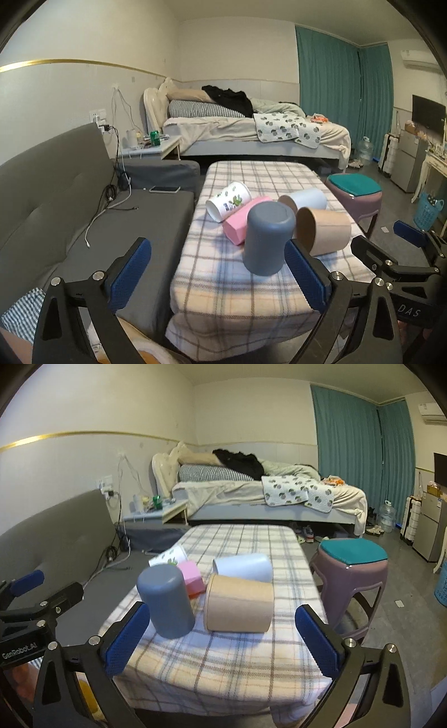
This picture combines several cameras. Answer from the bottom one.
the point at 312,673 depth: 15.9 cm.
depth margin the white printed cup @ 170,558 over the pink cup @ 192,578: 6.2 cm.
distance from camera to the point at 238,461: 168.6 cm.
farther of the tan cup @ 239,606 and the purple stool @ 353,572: The purple stool.
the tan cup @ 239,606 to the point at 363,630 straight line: 73.1 cm.
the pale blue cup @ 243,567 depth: 30.1 cm.
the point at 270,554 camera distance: 45.6 cm.
